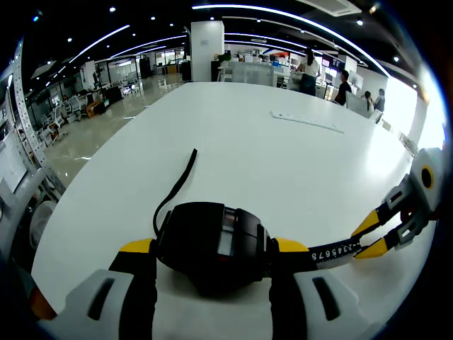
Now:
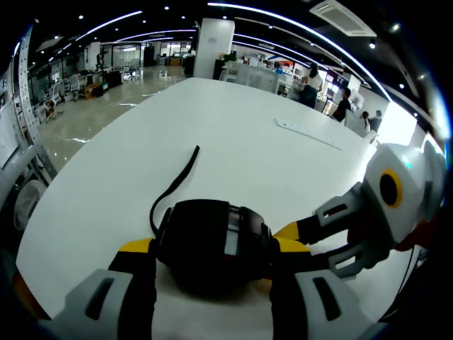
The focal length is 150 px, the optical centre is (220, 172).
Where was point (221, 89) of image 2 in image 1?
[217, 90]
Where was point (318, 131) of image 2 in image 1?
[320, 117]
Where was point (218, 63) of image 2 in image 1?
[214, 64]
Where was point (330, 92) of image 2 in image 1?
[329, 77]
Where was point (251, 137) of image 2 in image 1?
[249, 133]
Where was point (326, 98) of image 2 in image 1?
[326, 83]
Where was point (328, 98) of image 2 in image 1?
[327, 83]
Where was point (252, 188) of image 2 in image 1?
[251, 183]
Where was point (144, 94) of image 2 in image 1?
[147, 105]
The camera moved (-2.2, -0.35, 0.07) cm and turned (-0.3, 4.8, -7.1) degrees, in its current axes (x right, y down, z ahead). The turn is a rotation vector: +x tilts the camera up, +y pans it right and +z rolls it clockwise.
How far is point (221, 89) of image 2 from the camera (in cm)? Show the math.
In image 1: (217, 90)
Lens distortion: too large to triangulate
Depth ~ 66.4 cm
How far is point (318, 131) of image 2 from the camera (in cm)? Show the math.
In image 1: (320, 117)
Lens distortion: too large to triangulate
Depth ~ 51.4 cm
